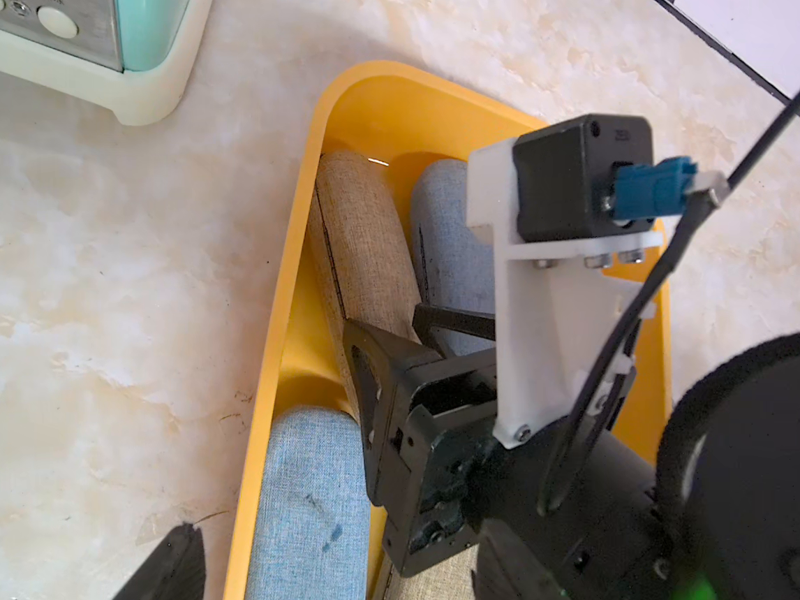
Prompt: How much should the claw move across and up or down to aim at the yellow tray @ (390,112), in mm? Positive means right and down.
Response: +34, -53

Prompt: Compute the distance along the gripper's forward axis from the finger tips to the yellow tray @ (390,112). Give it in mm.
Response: 218

